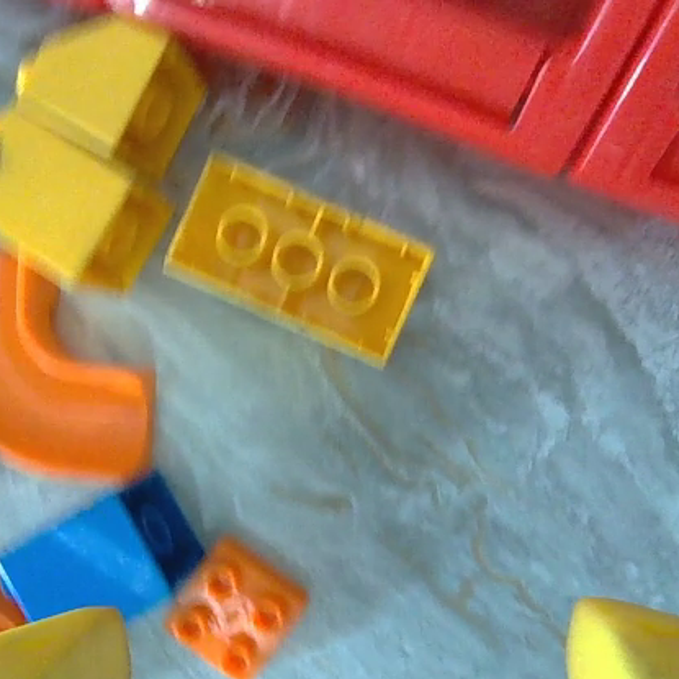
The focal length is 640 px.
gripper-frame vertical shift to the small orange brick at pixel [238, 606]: 0.062 m down
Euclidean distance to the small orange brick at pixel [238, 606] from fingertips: 0.100 m
